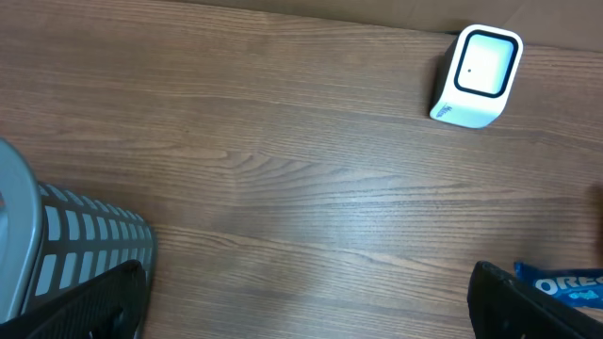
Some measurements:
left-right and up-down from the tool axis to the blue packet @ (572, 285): Right: 31.6 centimetres and down: 20.6 centimetres
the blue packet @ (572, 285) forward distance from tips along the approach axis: 19.0 centimetres
